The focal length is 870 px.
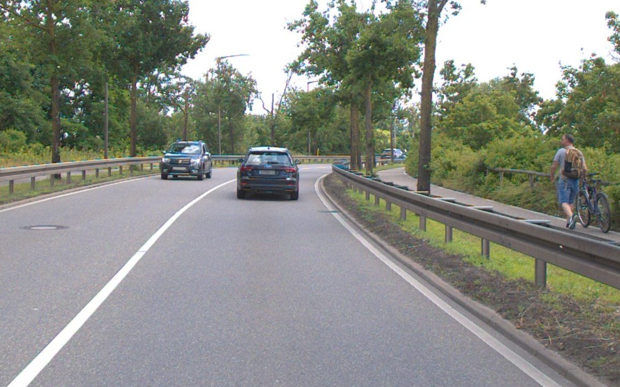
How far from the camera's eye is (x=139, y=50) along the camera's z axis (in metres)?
40.0

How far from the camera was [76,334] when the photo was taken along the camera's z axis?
702 centimetres

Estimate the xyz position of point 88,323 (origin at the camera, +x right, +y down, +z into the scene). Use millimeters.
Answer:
(-1930, 1078, 7561)

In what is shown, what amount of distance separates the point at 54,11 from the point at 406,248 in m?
20.7

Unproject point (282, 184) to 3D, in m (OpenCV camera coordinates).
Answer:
(-0.75, -0.22, 23.44)

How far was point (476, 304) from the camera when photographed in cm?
840

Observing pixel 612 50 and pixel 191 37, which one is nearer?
pixel 612 50

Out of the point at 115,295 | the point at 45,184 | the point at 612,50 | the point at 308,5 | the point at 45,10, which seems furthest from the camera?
the point at 308,5

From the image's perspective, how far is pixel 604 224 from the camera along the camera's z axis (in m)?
15.3

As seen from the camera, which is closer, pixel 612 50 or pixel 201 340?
pixel 201 340

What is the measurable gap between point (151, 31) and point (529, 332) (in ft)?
122

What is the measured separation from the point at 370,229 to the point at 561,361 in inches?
388

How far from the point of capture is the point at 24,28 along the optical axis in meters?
28.9

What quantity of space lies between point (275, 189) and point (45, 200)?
6032 millimetres

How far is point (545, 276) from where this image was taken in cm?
897

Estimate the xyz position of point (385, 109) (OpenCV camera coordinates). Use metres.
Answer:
(4.59, -4.86, 52.87)

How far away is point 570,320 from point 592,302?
1.11 meters

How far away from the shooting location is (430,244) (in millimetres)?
12489

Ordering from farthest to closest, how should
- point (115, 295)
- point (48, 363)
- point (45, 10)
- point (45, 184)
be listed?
point (45, 10) → point (45, 184) → point (115, 295) → point (48, 363)

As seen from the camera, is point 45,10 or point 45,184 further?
point 45,10

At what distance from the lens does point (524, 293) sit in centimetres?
845

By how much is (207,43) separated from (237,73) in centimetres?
2260

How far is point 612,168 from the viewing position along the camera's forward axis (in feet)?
58.2
